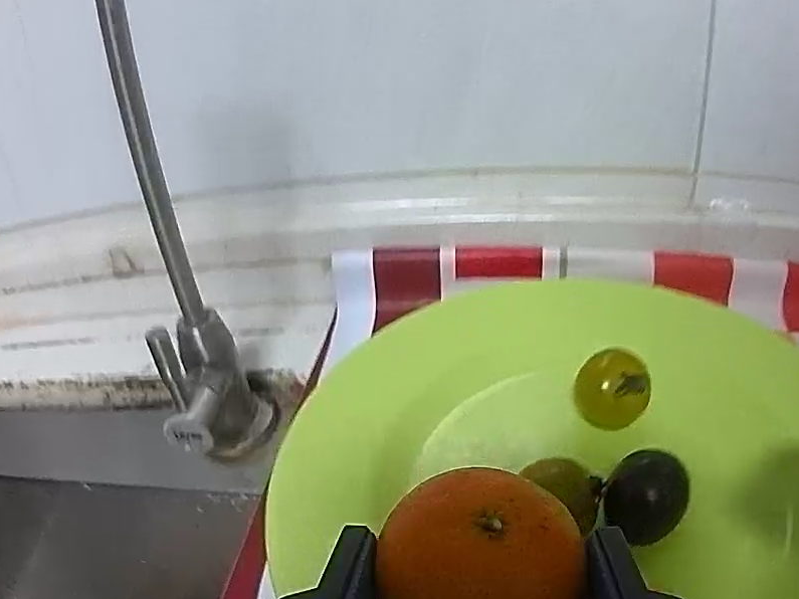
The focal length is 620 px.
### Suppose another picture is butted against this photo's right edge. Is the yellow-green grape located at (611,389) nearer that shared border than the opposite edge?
Yes

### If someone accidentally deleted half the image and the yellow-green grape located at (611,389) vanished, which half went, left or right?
Right

